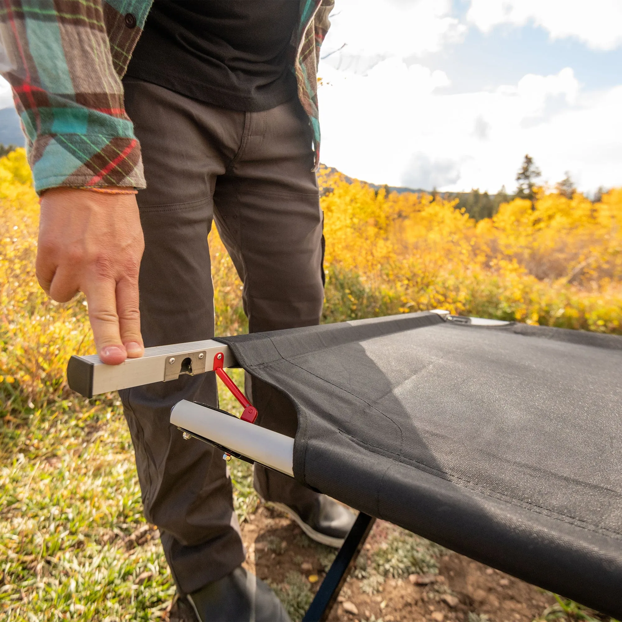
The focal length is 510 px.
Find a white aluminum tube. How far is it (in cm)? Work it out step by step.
Location: (236, 435)
Opposite edges: (173, 408), (292, 459)
Span in pixels = √((292 - 173)² + (459 - 408)²) = 129 px
Real span ≈ 15.8 cm
Depth = focal length × real span / span in pixels = 510 × 15.8 / 129 = 62.5 cm
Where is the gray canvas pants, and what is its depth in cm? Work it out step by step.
Location: (181, 298)
Opposite edges: (192, 589), (229, 112)
Span in pixels = √((229 - 192)² + (589 - 112)²) = 478 px
Real span ≈ 84.5 cm
Depth = focal length × real span / span in pixels = 510 × 84.5 / 478 = 90.2 cm
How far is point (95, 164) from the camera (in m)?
0.612
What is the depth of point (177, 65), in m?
0.799
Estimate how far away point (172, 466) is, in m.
0.875
